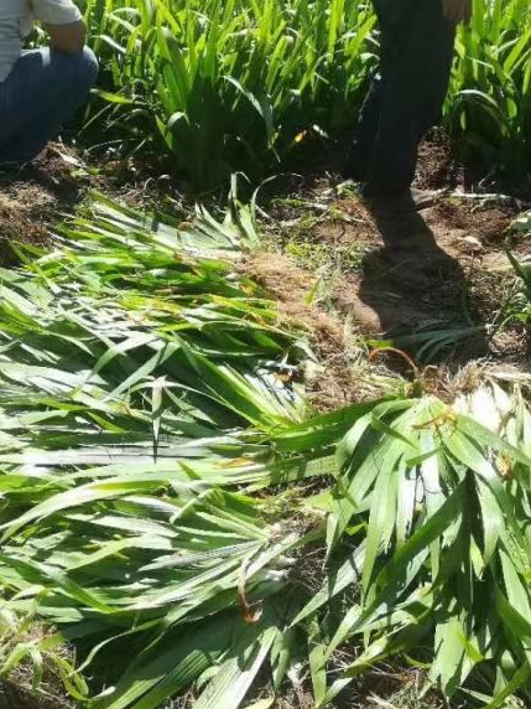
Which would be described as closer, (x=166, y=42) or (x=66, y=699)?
(x=66, y=699)

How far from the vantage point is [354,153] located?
3.79 m

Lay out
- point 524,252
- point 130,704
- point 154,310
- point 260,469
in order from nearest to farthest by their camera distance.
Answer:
point 130,704 → point 260,469 → point 154,310 → point 524,252

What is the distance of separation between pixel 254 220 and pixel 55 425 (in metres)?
1.30

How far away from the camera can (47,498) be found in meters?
2.17

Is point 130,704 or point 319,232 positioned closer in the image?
point 130,704

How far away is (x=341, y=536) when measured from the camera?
2.10 m

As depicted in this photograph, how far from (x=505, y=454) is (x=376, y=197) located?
5.42 ft

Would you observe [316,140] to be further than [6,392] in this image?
Yes

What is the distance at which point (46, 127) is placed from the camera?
12.1ft

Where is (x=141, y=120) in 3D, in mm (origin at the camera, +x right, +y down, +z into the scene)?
(-460, -867, 3827)

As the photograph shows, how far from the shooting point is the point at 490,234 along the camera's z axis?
3525 millimetres

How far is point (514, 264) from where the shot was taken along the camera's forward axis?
2.75 metres

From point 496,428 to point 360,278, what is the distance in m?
1.03

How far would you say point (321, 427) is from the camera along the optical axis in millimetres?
2282

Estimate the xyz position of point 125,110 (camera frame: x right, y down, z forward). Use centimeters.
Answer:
(-52, -91, 385)

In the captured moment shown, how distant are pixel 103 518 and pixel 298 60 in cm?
216

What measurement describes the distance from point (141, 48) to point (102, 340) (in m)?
1.61

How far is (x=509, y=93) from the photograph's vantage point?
142 inches

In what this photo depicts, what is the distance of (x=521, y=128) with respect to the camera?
3.66 m

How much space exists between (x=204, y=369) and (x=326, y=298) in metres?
0.61

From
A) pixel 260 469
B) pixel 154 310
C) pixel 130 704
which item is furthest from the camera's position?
pixel 154 310

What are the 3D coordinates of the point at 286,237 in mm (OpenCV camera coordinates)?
(70, -389, 3458)
